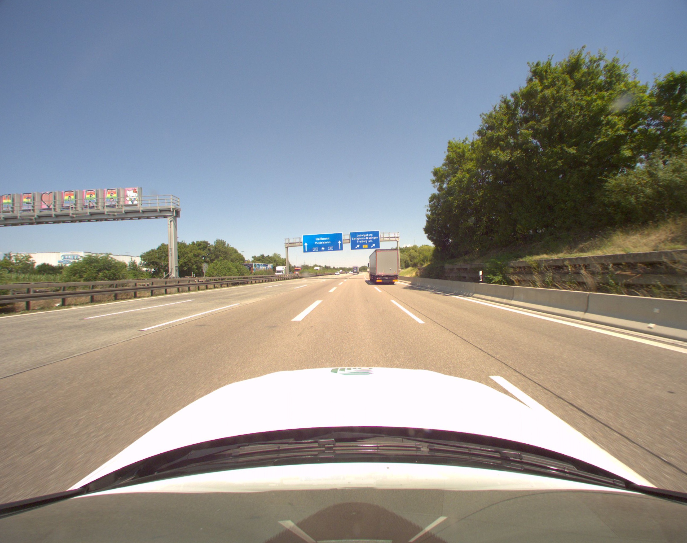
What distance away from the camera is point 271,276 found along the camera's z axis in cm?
4339

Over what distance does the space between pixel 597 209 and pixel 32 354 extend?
17.5 metres

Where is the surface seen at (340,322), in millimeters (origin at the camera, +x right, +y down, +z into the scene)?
(-223, 1563, 7756)

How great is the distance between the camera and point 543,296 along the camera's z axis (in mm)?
9403

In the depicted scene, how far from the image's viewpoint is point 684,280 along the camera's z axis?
6.18m

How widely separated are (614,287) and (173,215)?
2736 cm

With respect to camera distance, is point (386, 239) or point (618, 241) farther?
point (386, 239)

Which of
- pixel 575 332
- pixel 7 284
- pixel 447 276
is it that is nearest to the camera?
pixel 575 332

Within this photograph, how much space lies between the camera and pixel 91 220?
22.5 meters

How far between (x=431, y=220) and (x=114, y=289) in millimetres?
25364

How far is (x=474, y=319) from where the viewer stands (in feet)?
25.9

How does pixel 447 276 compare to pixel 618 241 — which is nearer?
pixel 618 241

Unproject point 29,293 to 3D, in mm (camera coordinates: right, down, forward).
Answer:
(-13811, 1021, 11129)

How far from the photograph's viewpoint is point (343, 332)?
6.66 meters

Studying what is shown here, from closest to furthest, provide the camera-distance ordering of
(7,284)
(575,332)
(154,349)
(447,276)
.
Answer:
1. (154,349)
2. (575,332)
3. (7,284)
4. (447,276)

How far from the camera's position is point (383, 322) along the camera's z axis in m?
7.80

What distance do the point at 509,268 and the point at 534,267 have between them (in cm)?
153

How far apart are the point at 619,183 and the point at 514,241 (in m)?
7.13

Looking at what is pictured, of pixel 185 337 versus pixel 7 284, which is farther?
pixel 7 284

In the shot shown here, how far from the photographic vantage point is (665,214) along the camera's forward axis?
8.13 metres

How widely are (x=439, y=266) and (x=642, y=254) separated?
16256 mm

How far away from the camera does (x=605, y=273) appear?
8.20 m

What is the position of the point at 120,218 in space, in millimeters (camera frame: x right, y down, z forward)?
(-19696, -4346, 22209)
